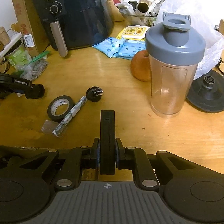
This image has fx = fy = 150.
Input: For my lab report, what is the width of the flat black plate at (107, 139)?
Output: 1.3cm.
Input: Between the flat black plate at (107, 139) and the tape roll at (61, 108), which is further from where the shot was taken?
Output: The tape roll.
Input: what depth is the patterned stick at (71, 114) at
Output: 32.6cm.
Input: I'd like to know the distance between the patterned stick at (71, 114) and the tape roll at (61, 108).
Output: 5.9cm.
